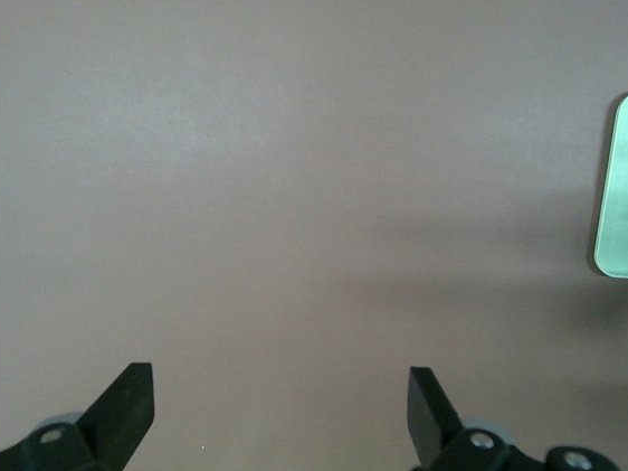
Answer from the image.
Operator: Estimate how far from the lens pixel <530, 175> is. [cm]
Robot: 62.3 centimetres
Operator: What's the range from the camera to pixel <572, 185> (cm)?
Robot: 62.5 centimetres
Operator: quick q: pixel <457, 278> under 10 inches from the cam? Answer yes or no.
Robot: no
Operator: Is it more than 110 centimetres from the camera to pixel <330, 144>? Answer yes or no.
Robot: no
